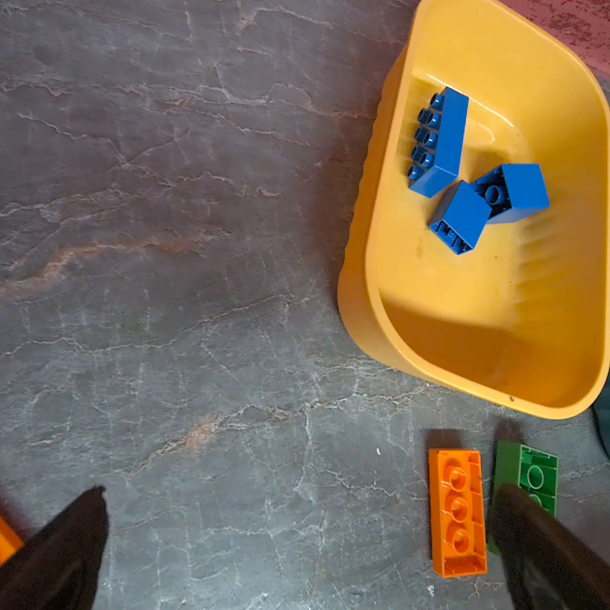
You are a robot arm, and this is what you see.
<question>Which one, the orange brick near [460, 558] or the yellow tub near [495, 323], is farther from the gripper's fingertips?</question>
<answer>The yellow tub.</answer>
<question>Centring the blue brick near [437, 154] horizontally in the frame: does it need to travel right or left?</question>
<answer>Left.</answer>
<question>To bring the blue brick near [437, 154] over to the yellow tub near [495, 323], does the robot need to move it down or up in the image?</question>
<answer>Down.</answer>
